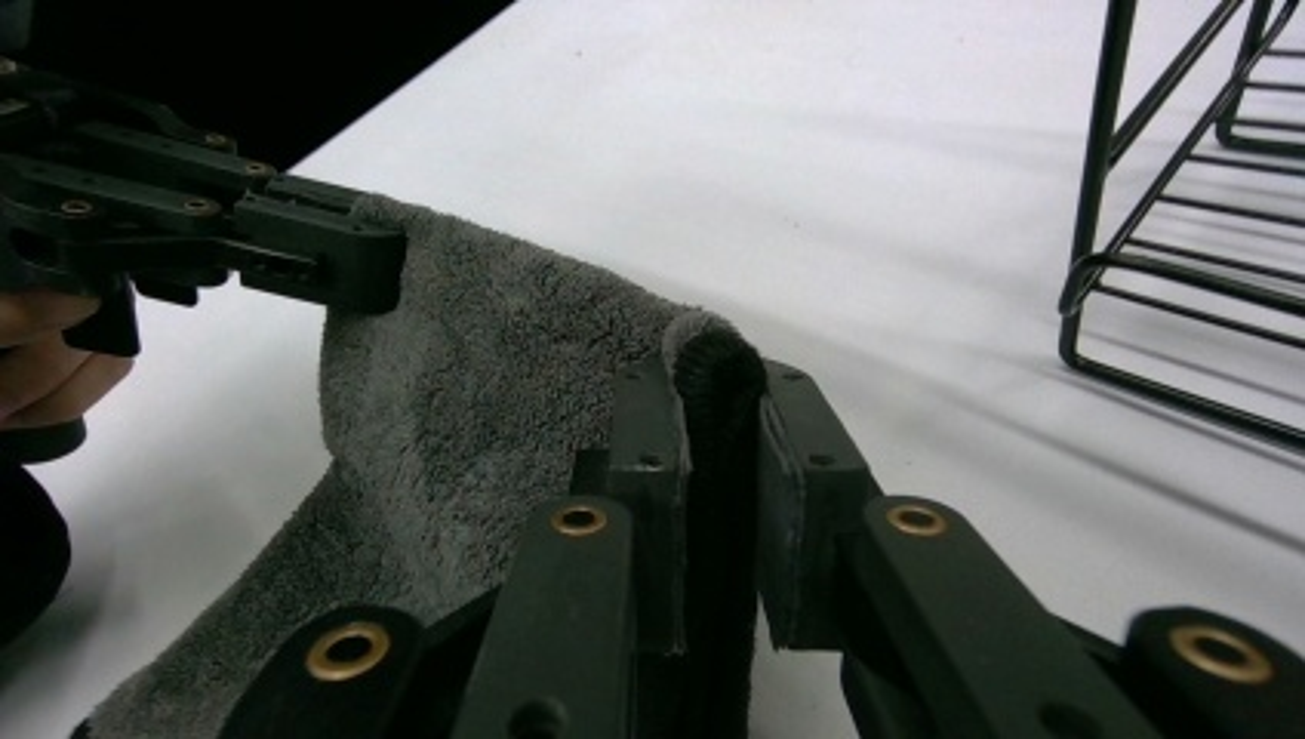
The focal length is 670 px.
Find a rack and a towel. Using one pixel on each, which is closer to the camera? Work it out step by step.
Rack: pixel (1217, 220), depth ≈ 20.2 cm
Towel: pixel (463, 392), depth ≈ 16.1 cm
Comparison: 16.1 < 20.2
Closer to the camera: towel
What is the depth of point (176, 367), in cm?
35.3
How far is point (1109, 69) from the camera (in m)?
0.127
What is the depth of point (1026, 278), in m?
0.212
